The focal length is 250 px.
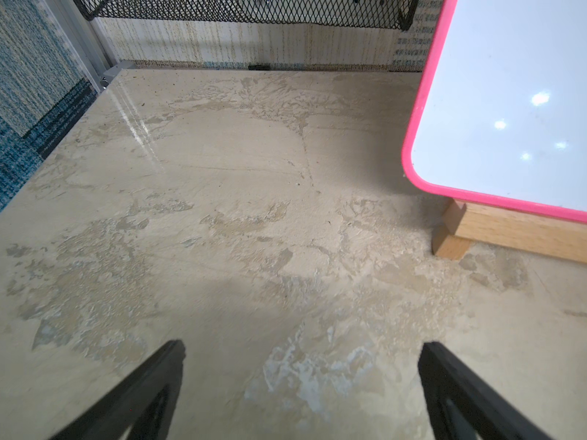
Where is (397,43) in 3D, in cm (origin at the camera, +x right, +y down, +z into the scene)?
(14.5, -23.1, 33.0)

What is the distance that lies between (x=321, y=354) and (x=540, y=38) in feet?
0.621

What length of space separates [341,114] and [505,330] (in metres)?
0.243

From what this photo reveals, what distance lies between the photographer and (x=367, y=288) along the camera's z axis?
0.173 meters

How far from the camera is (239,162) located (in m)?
0.247

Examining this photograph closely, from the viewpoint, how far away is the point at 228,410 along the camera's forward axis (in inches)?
5.43

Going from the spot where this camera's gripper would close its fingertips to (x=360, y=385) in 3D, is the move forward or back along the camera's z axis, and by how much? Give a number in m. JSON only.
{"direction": "forward", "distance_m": 0.045}

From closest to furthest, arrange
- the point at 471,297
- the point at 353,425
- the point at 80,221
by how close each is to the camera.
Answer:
the point at 353,425 < the point at 471,297 < the point at 80,221

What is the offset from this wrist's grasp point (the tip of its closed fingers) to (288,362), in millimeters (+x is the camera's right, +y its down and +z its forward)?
(-8, 31, 53)

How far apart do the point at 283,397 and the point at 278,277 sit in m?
0.067

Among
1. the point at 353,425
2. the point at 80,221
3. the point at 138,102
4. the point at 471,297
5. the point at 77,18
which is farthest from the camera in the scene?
the point at 77,18

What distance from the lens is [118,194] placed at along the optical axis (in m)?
0.227

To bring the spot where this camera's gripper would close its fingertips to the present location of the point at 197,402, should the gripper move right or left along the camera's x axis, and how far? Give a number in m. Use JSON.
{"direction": "left", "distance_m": 0.057}

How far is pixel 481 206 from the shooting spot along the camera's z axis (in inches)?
5.36

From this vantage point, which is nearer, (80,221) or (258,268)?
(258,268)

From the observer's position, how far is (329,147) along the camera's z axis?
0.257 metres

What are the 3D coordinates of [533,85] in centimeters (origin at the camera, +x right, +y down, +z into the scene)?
(12.1, -6.3, 11.6)

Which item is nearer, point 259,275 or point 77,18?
point 259,275

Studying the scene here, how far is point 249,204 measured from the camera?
0.217m

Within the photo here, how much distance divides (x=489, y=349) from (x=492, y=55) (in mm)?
157

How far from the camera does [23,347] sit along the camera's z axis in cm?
15.9

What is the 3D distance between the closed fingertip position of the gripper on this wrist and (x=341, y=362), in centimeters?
6.5

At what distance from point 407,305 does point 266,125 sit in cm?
22.2

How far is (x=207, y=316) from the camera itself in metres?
0.165

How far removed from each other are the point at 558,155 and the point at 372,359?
149mm

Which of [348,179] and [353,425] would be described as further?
[348,179]

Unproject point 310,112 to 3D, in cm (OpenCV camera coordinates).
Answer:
(2.1, -12.1, 29.2)
